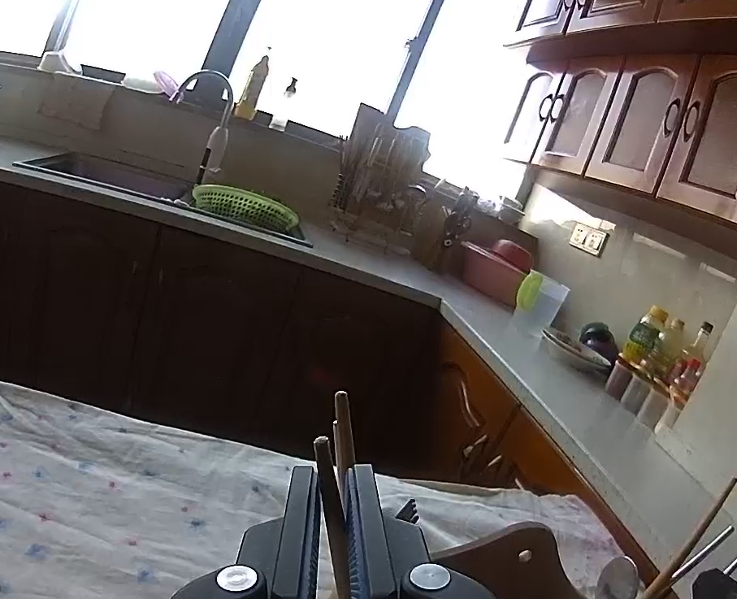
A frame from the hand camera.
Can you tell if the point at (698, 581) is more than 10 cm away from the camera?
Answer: yep
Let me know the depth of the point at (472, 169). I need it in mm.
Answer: 1929
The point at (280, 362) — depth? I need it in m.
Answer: 1.235
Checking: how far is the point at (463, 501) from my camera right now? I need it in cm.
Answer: 51.1
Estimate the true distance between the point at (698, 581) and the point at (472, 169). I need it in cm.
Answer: 189.4
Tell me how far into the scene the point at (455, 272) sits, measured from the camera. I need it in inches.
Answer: 66.7
